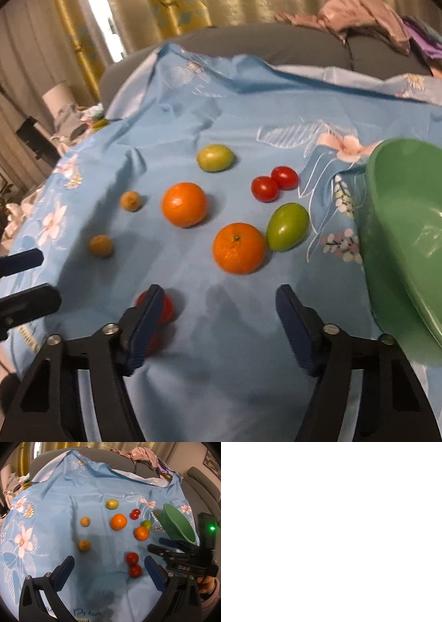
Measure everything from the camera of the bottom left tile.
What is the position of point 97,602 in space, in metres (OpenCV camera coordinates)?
(-0.025, 0.129, 0.115)

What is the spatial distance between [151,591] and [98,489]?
1.170 feet

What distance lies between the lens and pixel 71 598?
0.365ft

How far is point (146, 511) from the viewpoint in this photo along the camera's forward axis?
0.304 metres

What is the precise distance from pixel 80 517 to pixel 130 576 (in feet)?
0.664

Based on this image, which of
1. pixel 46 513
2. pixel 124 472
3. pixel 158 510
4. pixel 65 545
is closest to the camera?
pixel 65 545

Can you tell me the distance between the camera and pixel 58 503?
0.678 feet

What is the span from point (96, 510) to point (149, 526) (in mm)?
177

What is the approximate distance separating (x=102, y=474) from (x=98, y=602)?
23.20 inches

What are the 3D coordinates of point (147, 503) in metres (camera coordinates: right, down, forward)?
(0.179, -0.141, 0.364)

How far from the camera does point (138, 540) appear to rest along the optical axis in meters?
0.238

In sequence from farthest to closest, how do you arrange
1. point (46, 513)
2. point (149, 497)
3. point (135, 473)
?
point (135, 473), point (149, 497), point (46, 513)

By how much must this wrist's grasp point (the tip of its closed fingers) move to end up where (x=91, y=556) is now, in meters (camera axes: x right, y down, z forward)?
(-0.042, 0.019, 0.048)

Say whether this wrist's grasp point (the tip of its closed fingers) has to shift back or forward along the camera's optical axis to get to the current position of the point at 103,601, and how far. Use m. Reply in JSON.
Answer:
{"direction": "back", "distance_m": 0.018}

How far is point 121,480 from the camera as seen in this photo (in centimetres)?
50.2

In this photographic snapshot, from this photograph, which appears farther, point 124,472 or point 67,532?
point 124,472

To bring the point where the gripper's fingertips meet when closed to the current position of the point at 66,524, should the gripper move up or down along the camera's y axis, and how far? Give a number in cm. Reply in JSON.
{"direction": "up", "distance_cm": 5.4}

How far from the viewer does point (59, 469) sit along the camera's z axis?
0.315 metres

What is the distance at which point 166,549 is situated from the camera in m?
0.135

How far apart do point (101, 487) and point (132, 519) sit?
0.211 metres

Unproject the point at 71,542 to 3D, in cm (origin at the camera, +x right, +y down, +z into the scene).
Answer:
(-8.0, 1.9, 15.7)

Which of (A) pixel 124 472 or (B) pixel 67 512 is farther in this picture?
(A) pixel 124 472

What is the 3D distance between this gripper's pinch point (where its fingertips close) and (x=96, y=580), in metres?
0.071

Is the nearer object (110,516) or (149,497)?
(110,516)

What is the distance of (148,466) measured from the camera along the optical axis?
1.652ft

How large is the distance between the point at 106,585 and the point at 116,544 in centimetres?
10.8

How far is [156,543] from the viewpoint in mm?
242
